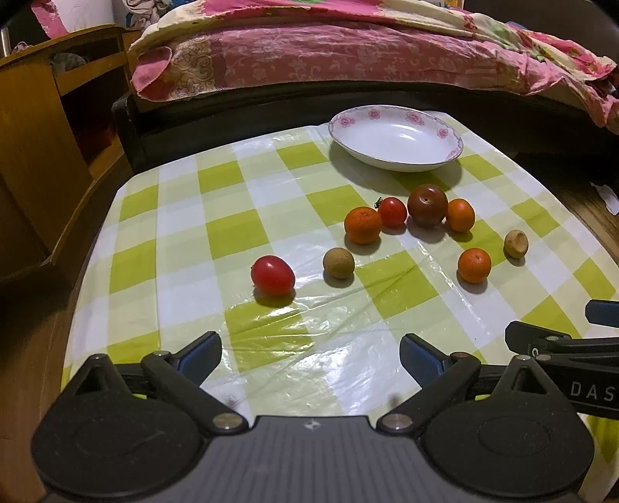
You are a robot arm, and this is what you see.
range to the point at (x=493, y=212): 284 mm
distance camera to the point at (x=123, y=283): 239 mm
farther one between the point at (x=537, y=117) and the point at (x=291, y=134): The point at (x=537, y=117)
